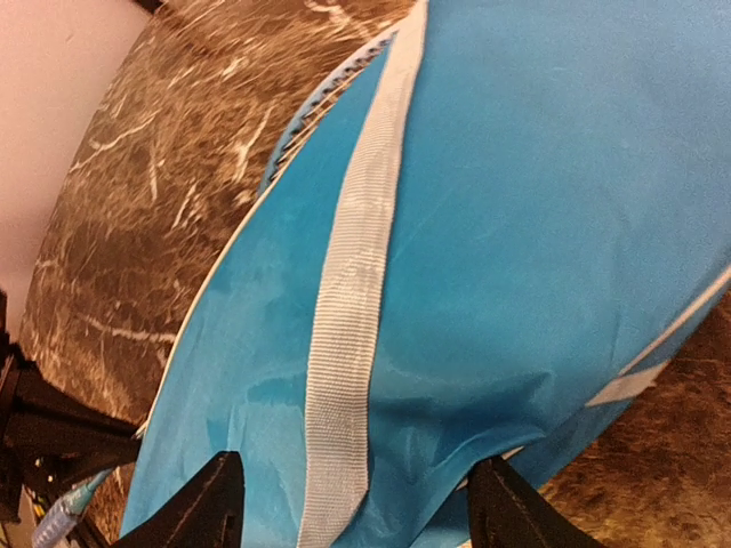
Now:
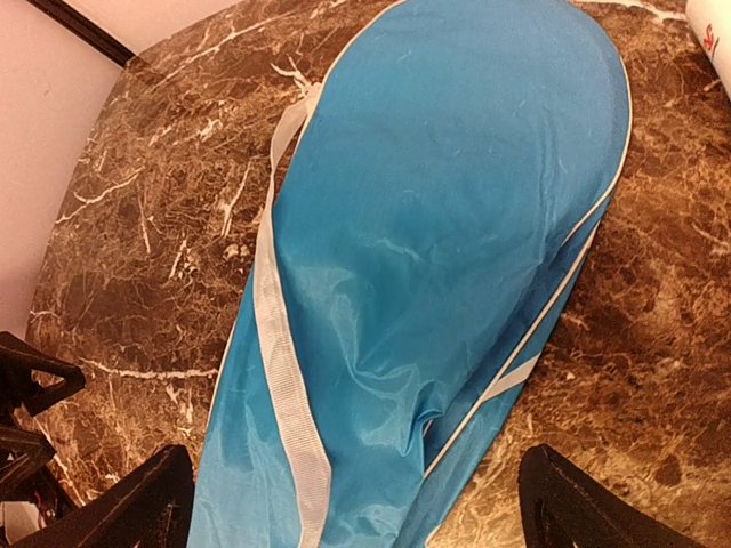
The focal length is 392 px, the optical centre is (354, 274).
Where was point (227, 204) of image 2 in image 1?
[244, 146]
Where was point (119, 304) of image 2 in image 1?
[119, 255]
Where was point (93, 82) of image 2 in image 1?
[119, 30]
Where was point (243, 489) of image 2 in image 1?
hidden
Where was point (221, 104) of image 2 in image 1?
[248, 42]
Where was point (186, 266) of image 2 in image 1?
[192, 214]
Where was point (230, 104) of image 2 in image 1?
[258, 42]
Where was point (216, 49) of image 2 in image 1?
out of view
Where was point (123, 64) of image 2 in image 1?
[152, 12]
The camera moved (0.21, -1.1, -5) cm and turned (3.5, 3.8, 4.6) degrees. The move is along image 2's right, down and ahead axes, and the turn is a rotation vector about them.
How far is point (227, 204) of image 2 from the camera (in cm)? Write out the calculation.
Match in image 1: (244, 146)
Lens distortion: too large to triangulate
Estimated depth: about 32.2 cm
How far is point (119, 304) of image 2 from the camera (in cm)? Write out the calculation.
Match in image 1: (119, 255)
Lens distortion: too large to triangulate
Estimated depth: about 36.5 cm
